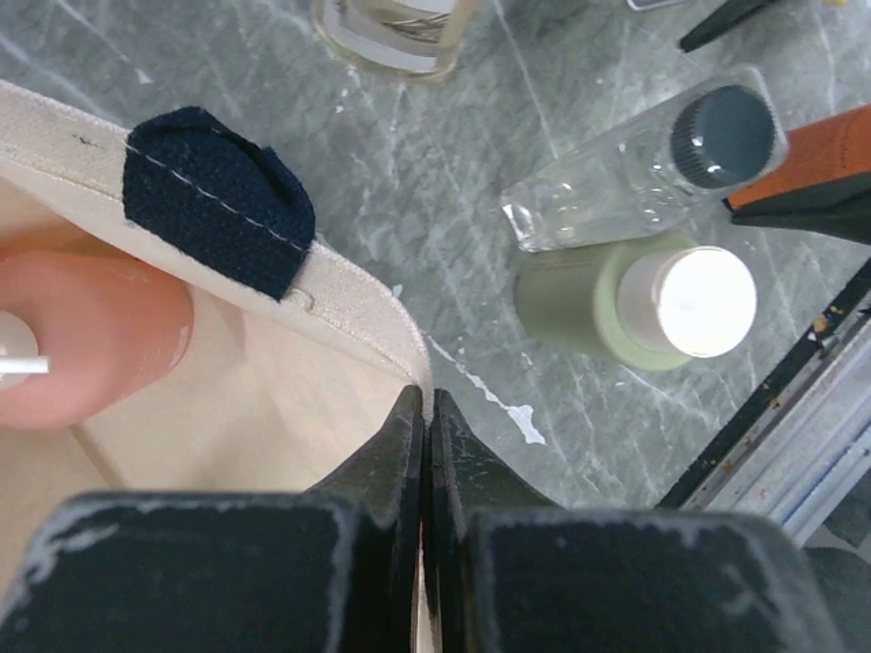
Looking at the picture, what's the actual width of the bottle @ x=690, y=150 (centimeters)?
Answer:
Roughly 4.4 cm
How far off is the bottle @ x=690, y=150 from whoever took this picture (centimeters)?
Answer:
Roughly 19.4 cm
